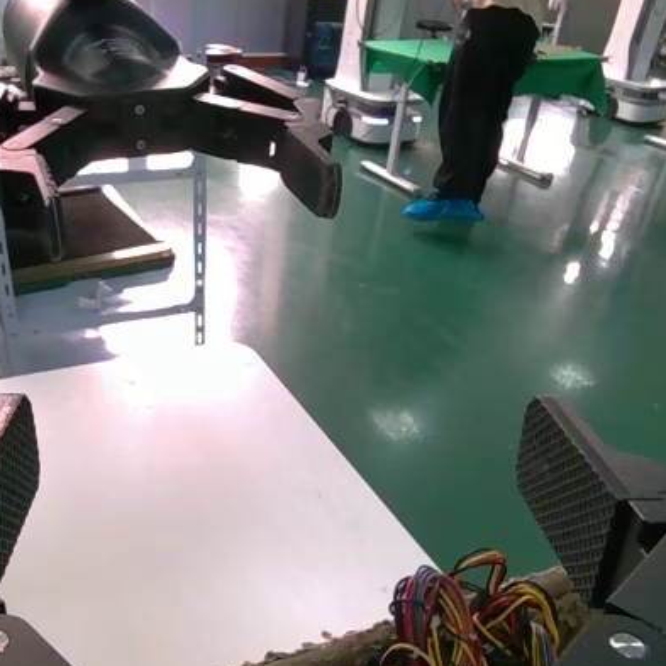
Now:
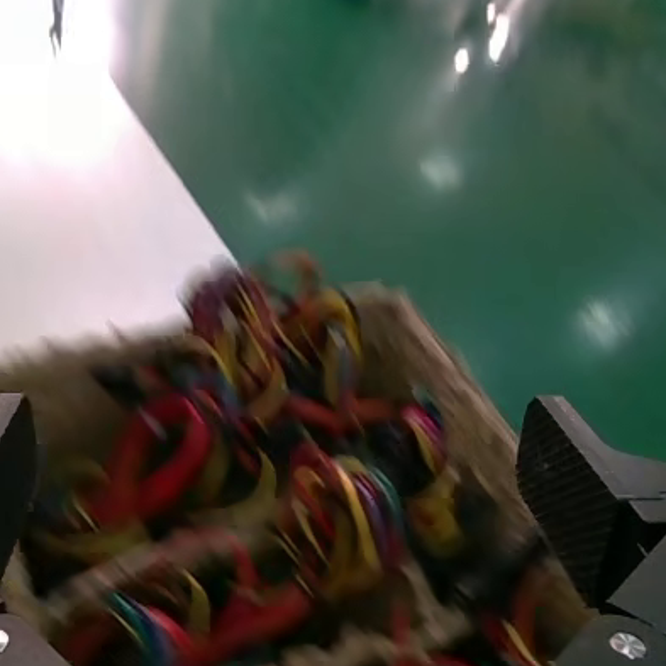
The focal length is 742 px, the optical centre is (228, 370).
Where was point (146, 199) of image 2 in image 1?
[299, 460]
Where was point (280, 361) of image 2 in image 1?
[472, 647]
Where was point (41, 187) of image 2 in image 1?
[205, 459]
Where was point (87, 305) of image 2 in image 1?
[258, 571]
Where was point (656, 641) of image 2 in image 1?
on the gripper
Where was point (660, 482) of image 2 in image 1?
on the gripper
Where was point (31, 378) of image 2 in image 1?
out of view
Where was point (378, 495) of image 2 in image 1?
out of view
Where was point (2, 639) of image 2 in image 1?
on the gripper
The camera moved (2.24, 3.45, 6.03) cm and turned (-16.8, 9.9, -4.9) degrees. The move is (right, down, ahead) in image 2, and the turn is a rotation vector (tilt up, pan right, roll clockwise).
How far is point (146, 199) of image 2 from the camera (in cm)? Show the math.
Match in image 1: (299, 460)
Lens distortion: small
With the camera's turn undone = (299, 460) rotated by (16.8, -9.9, 4.9) degrees = (171, 241)
Shift in y = 241 - 199 = 42 px
Pixels from centre = 241 - 370 = -129 px
Depth = (focal length * move down - pixels from centre * move ahead) / shift = (742 * 3.45 - (-129) * 6.03) / 42 = (2559.9 - (-777.87)) / 42 = 3337.77 / 42 = 79.5 cm
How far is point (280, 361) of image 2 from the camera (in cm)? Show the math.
Match in image 1: (472, 647)
Lens distortion: small
With the camera's turn undone = (472, 647) rotated by (16.8, -9.9, 4.9) degrees = (312, 424)
Shift in y = 424 - 361 = 63 px
Pixels from centre = 424 - 370 = 54 px
Depth = (focal length * move down - pixels from centre * move ahead) / shift = (742 * 3.45 - 54 * 6.03) / 63 = (2559.9 - 325.62) / 63 = 2234.28 / 63 = 35.5 cm
